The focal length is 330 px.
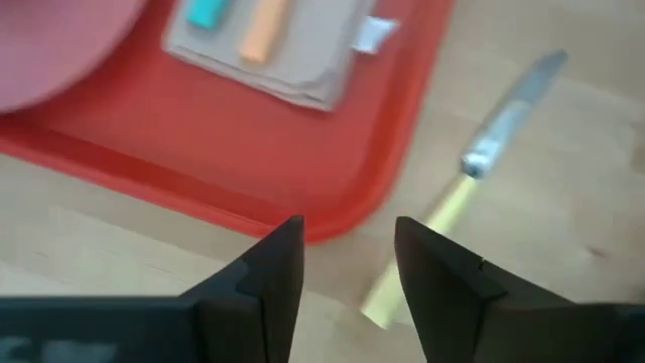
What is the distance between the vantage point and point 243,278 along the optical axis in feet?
0.211

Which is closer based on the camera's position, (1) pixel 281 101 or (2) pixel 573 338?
(2) pixel 573 338

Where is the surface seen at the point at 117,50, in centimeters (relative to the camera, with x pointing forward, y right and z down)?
(23.0, -14.6, -9.2)

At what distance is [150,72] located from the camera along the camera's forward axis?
0.746ft

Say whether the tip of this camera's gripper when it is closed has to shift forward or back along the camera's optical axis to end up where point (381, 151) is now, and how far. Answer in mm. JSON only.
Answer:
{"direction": "forward", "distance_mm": 92}

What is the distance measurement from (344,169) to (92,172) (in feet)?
0.521

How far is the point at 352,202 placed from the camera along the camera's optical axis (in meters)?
0.198

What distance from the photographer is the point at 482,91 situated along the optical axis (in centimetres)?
21.3

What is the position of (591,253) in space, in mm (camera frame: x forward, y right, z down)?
(202, 169, 46)

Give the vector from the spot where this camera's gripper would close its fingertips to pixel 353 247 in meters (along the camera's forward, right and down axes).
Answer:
(0.103, 0.010, 0.025)

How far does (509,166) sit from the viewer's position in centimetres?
20.8

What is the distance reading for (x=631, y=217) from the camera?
0.201 metres

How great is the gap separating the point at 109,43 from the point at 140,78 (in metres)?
0.027

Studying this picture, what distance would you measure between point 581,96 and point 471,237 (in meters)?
0.117

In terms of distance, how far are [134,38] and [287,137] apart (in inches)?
5.24

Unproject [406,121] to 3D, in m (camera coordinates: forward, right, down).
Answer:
(0.193, 0.050, -0.035)

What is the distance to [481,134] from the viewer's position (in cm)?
21.1

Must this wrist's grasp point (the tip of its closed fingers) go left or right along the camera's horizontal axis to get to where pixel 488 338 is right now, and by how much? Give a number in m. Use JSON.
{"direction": "right", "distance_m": 0.020}

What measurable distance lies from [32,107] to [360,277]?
0.857 feet

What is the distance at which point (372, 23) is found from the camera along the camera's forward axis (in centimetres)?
20.5

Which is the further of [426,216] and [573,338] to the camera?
[426,216]

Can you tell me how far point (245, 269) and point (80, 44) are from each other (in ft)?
0.807

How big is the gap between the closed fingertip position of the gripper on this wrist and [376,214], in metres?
0.106

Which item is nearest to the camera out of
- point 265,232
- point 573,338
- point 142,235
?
point 573,338

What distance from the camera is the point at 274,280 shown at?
0.067 metres

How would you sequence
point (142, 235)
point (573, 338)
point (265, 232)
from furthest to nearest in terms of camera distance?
point (142, 235) > point (265, 232) > point (573, 338)
